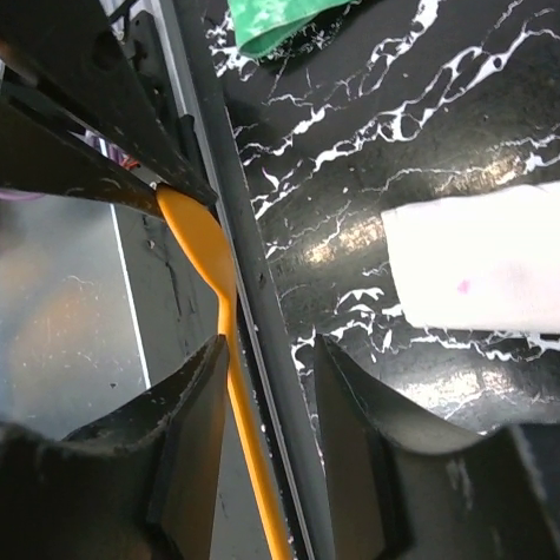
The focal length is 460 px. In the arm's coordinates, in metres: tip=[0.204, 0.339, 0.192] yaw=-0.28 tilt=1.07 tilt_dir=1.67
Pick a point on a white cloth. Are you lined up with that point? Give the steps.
White cloth: pixel (547, 258)
Where the gripper would land if lowered vertically: (427, 330)
Error right in the picture: about 0.072 m
Error up in the picture: about 0.036 m
Picture right, in the arm's axes = (cos(yaw), sin(yaw)) = (cos(-0.28), sin(-0.28)) = (0.961, -0.276)
Picture up, in the arm's axes = (-sin(yaw), cos(yaw)) = (0.276, 0.961)
Move = error right * picture right + error up * picture up = 0.072 * (0.961, -0.276) + 0.036 * (0.276, 0.961) = (0.079, 0.015) m
Goal = tip + move = (0.204, 0.339) + (0.079, 0.015) = (0.283, 0.354) m
Distance to move = sqrt(0.079^2 + 0.015^2) = 0.080 m
Lined up (within 0.02 m)? 0.080 >= 0.02, so no
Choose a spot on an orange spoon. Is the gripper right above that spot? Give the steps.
Orange spoon: pixel (199, 235)
Where the gripper would land if lowered vertically: (427, 330)
Error right in the picture: about -0.012 m
Error up in the picture: about 0.033 m
Picture right, in the arm's axes = (cos(yaw), sin(yaw)) = (cos(-0.28), sin(-0.28)) = (0.961, -0.276)
Picture up, in the arm's axes = (-sin(yaw), cos(yaw)) = (0.276, 0.961)
Move = error right * picture right + error up * picture up = -0.012 * (0.961, -0.276) + 0.033 * (0.276, 0.961) = (-0.002, 0.035) m
Goal = tip + move = (0.204, 0.339) + (-0.002, 0.035) = (0.202, 0.374) m
Distance to move = sqrt((-0.002)^2 + 0.035^2) = 0.035 m
Lined up (within 0.02 m)? 0.035 >= 0.02, so no
